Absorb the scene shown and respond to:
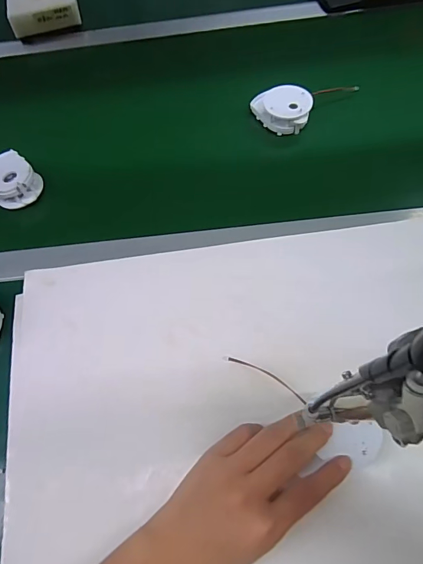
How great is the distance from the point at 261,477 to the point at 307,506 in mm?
43

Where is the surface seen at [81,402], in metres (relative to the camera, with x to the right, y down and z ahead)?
(-0.132, 0.121, 0.399)

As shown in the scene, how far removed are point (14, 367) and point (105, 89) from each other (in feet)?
2.339

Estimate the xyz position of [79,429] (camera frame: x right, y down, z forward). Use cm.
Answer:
(-13.1, 14.4, 38.8)

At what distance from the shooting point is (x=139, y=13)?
73.17 inches

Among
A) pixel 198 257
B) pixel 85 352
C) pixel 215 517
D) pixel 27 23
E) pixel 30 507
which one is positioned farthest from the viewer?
pixel 27 23

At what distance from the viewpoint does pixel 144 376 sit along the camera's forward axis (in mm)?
411

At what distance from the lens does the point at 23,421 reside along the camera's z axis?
0.388m

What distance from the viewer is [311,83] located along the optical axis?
2.372ft

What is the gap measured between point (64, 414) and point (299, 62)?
693 mm

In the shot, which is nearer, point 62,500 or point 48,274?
point 62,500

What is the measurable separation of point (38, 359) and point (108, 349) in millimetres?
74

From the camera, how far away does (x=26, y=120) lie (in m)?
0.861

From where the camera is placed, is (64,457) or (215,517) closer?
(215,517)

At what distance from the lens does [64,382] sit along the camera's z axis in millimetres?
405

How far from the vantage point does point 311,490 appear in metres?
0.319

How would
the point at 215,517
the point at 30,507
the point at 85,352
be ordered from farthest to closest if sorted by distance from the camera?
the point at 85,352, the point at 30,507, the point at 215,517

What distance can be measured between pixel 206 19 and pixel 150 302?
0.590 m

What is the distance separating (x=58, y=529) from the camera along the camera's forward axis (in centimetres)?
35.1

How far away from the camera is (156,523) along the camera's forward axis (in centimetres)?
32.2

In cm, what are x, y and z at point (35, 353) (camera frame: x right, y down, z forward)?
(-18.7, 7.6, 41.3)

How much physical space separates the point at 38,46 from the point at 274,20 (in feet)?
1.406

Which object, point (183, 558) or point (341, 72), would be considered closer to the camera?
point (183, 558)
